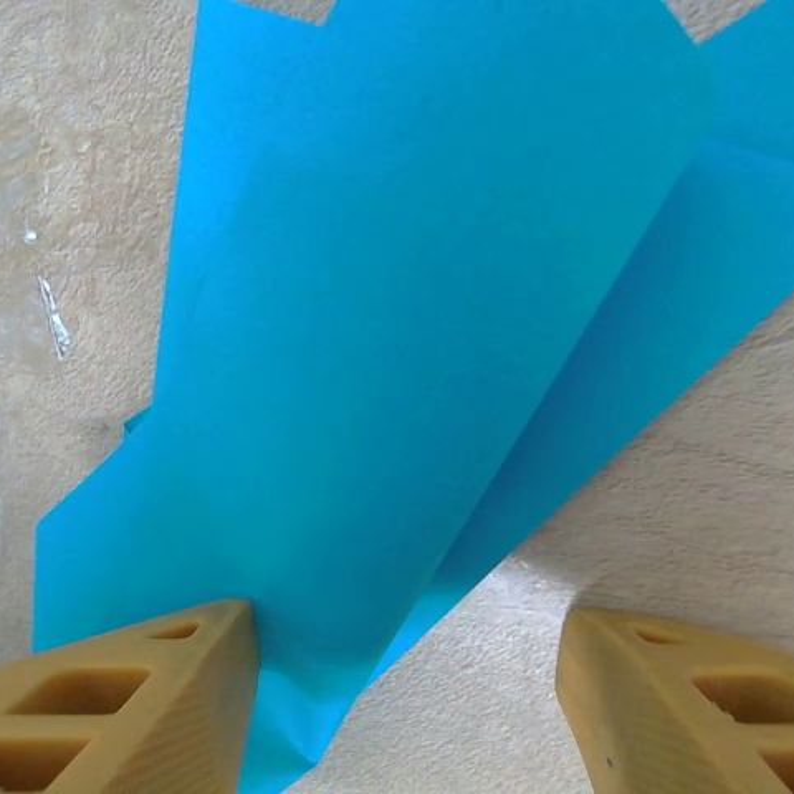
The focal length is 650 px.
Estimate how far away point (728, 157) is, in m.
0.062
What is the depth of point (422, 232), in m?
0.067
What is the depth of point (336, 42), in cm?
6.8
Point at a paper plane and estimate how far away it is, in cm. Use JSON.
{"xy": [422, 333], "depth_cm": 6.9}
